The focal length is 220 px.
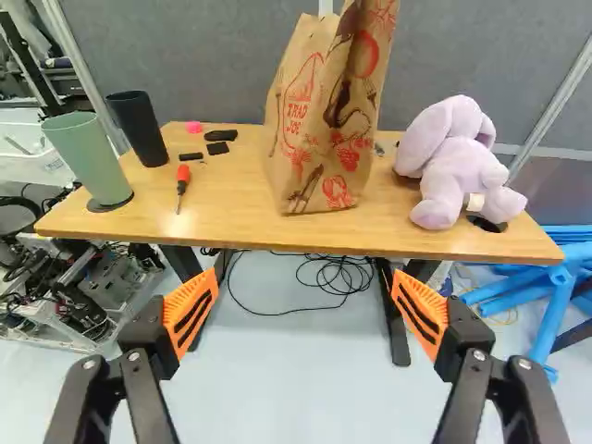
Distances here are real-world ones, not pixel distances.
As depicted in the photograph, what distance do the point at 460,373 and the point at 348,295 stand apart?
1090 mm

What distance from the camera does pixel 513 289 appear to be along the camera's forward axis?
111.9 cm

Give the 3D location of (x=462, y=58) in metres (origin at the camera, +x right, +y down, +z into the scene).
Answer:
(0.540, -0.586, 0.732)

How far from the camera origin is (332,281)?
3.931ft

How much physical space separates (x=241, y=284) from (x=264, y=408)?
1.801 ft

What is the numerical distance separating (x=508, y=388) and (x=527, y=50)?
1.141 metres

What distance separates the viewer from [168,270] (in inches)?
47.31

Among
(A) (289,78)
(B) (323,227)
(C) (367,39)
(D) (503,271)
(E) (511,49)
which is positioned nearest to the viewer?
(C) (367,39)

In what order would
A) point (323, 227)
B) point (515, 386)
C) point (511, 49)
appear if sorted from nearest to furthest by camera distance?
point (515, 386), point (323, 227), point (511, 49)

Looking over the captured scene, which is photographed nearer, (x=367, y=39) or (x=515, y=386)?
(x=515, y=386)

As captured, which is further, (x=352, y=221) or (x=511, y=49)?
(x=511, y=49)

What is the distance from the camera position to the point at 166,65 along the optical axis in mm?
782

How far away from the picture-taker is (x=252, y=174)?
0.588 metres

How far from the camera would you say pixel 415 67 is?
752mm

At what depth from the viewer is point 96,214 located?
0.456m

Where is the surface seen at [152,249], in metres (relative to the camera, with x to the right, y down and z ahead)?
(-0.748, 0.092, 1.081)

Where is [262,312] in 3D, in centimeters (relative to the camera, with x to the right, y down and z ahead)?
(-20.2, 39.1, 106.0)

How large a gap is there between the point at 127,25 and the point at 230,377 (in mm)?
1310

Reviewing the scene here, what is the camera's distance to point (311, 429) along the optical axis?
0.756 m

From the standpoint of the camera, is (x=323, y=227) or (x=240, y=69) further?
(x=240, y=69)

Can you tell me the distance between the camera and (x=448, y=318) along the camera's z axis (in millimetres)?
125

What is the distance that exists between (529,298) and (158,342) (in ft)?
5.161

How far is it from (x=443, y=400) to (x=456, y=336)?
1038 mm
